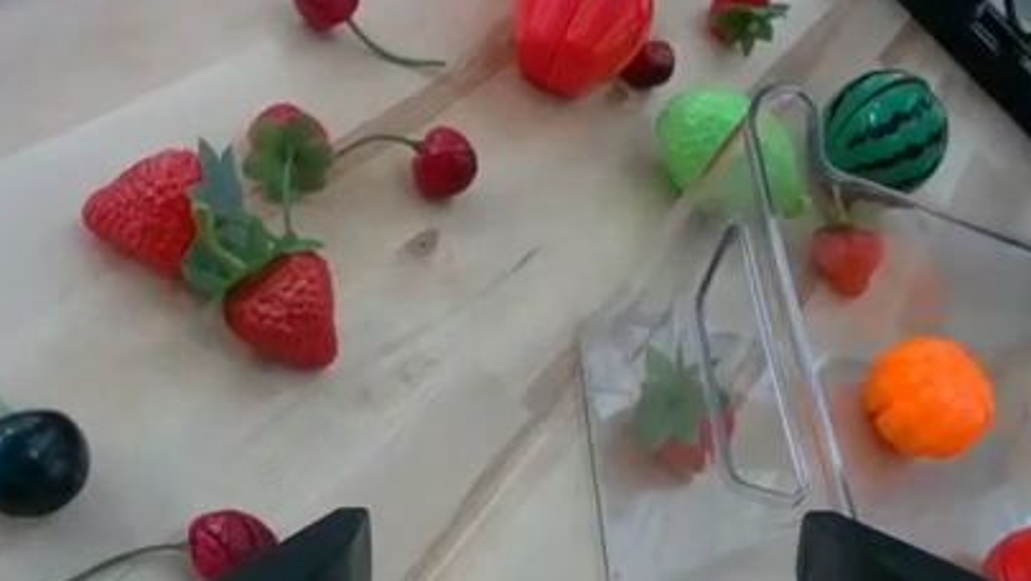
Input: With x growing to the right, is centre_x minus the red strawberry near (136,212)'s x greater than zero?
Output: yes
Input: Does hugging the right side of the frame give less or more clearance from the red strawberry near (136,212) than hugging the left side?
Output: more
